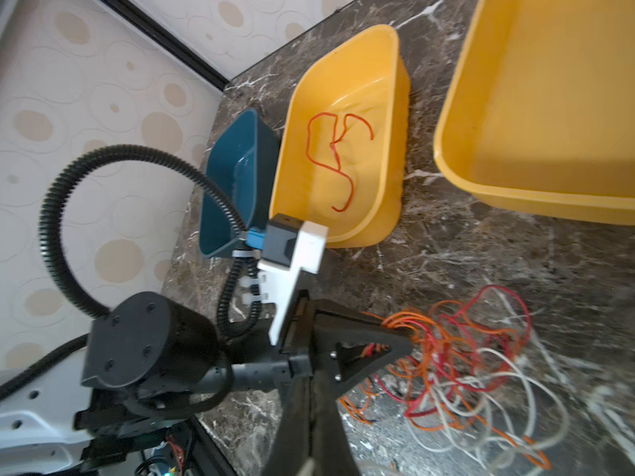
How much distance separates the camera from the surface at (562, 401)? No need to be exact.

18 cm

Depth estimate for the surface at (189, 125), please. No need to be exact.

77 cm

Depth estimate for the surface at (62, 70), please. No need to be exact.

57 cm

Can you see whether the surface at (480, 458) or the surface at (54, 56) is farther from the camera?

The surface at (54, 56)

From the camera, how far is the surface at (26, 336)? No need to be exact.

56 cm

What's the camera depth reading for the surface at (445, 398)? No need to be exact.

23 cm

